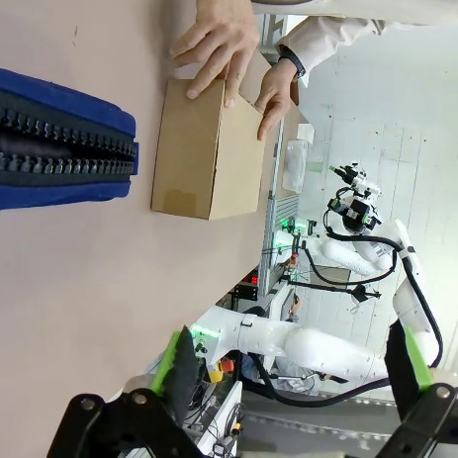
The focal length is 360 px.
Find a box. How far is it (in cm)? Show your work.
Position in the image: (210, 151)
Edges: (203, 219), (219, 79)
Size in pixels = √((219 − 203)² + (219 − 79)²) = 141 px
Physical size ≈ 17.7 cm
Depth = focal length × physical size ÷ size in pixels = 360 × 17.7 ÷ 141 = 45.2 cm
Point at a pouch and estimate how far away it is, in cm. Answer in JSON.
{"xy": [36, 136], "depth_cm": 15.4}
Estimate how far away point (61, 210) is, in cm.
30.2
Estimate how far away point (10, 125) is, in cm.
13.8
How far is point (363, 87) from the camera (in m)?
3.193
